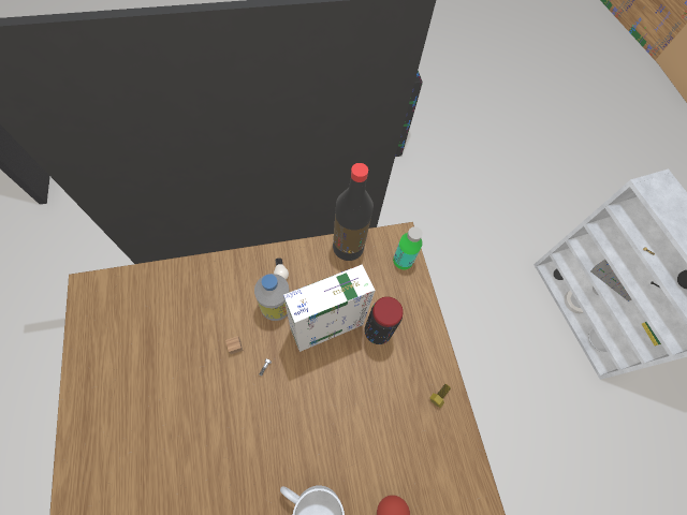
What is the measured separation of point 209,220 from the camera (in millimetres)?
1235

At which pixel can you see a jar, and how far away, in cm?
(383, 320), 77.4 cm

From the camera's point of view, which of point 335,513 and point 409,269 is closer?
point 335,513

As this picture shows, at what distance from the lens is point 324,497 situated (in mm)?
770

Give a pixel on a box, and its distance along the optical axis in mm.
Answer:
(329, 307), 705 mm

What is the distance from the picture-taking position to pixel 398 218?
2066 mm

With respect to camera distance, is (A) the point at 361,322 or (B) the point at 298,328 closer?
(B) the point at 298,328

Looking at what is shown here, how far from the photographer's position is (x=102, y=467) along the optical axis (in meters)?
0.77

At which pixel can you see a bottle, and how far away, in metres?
(272,296), 0.812 metres

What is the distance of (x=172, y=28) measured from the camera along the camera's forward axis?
0.69 meters

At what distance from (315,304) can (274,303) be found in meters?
0.14

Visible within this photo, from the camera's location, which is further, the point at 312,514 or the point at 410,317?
the point at 410,317

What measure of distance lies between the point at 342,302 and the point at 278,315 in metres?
0.23

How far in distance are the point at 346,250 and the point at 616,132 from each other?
2268mm

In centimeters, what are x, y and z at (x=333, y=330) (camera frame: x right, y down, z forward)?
(-2.1, 15.1, 85.1)

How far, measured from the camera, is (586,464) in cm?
162.9

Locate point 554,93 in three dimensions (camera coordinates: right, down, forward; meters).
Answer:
(1.280, -0.994, 2.509)

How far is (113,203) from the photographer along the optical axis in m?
1.07

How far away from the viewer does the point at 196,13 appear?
0.68 metres

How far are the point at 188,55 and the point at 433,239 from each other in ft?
4.90
